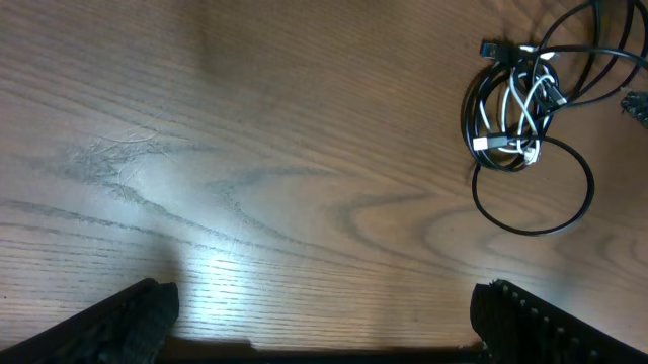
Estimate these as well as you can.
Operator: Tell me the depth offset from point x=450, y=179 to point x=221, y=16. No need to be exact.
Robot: -115 millimetres.
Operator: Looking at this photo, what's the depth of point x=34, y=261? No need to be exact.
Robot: 239 millimetres.
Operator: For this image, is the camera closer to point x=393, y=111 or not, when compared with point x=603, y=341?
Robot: No.
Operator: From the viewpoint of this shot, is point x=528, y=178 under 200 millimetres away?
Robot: No.
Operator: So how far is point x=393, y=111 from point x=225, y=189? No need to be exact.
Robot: 162 millimetres.
